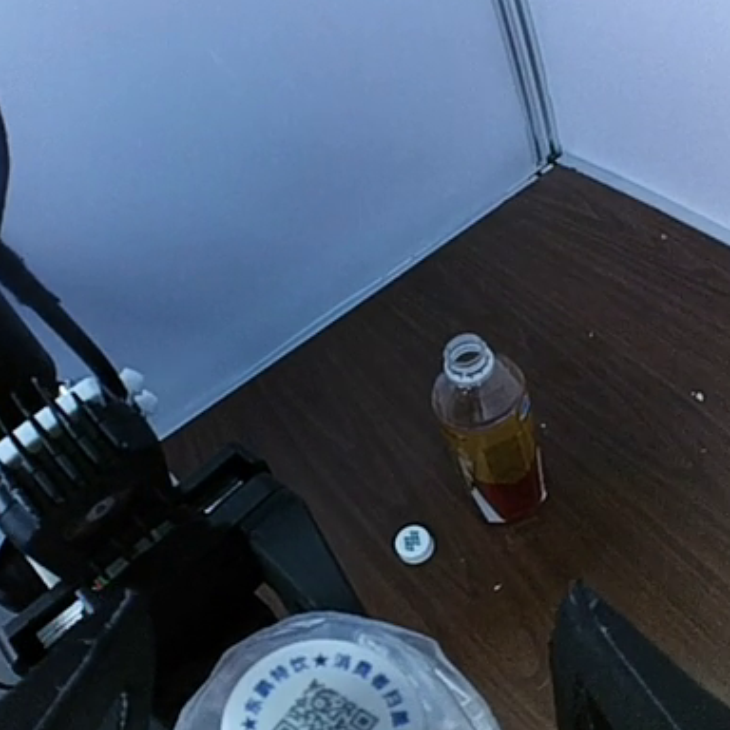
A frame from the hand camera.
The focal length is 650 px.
**How far apart, point to point, are the white cap seen at <415, 542> and the bottle seen at <481, 403>? (in cm) Don't use digits.**
Seventeen centimetres

**I'm about to grab the bottle seen at <481, 403>. How wide is it? (in cm) Don't use digits.**
Six centimetres

**What distance is the white cap seen at <415, 542> from the camera at? (in cm) Don't use digits.**
Forty-nine centimetres

